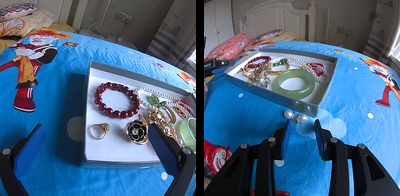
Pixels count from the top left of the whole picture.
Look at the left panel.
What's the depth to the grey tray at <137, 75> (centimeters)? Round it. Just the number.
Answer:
24
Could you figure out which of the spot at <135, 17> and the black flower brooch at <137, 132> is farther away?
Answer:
spot at <135, 17>
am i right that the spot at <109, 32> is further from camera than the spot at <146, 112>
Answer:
Yep
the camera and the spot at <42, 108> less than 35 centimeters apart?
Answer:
Yep
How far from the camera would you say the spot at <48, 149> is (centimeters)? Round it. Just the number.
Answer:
12
